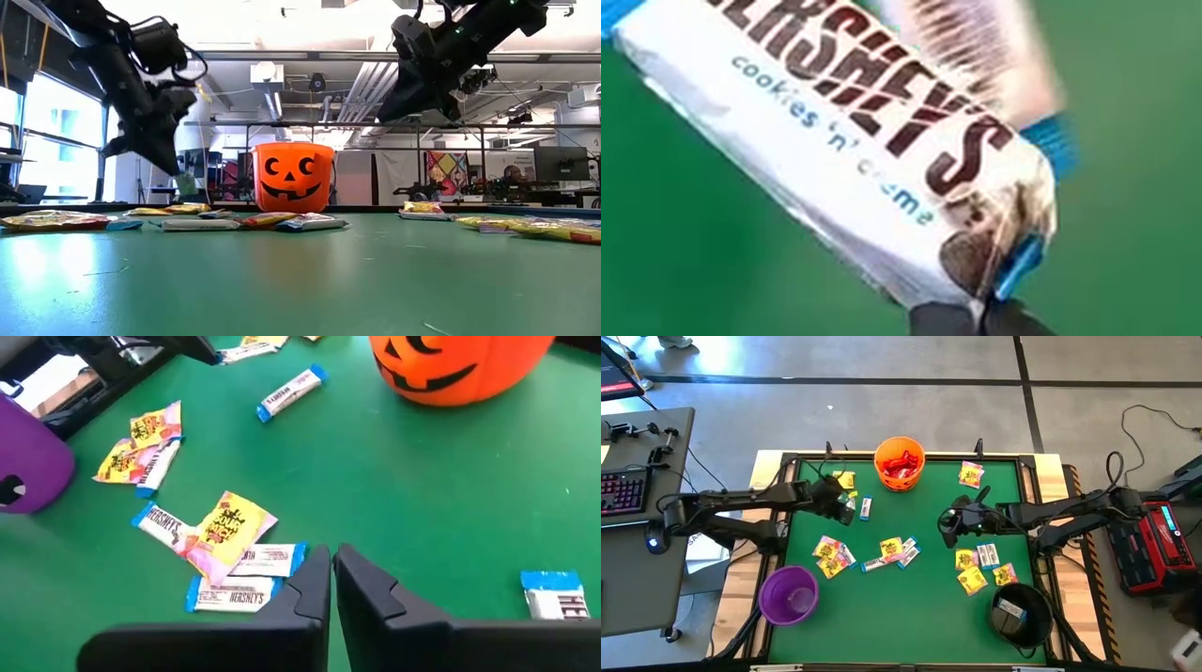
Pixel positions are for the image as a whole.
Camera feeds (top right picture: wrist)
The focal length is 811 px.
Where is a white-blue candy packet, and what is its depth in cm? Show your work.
Location: (826, 83)
Edge pixels: (755, 180), (881, 26)
Span in the image = √((881 − 755)² + (180 − 26)²) = 199 px
True span ≈ 3.0 cm
Depth = focal length × true span ÷ span in the image = 811 × 3.0 ÷ 199 = 12.2 cm
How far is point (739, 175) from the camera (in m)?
0.163
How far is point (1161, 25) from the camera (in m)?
0.199
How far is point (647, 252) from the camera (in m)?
0.157
